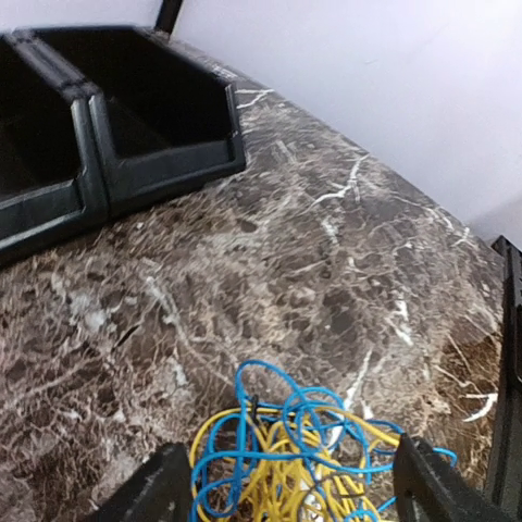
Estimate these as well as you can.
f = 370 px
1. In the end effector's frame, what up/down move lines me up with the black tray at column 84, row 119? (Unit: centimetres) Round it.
It's 9 centimetres up.
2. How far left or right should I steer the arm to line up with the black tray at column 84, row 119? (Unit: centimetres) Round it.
Looks like 11 centimetres left.
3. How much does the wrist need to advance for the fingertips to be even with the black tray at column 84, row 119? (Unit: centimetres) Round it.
Around 11 centimetres to go.
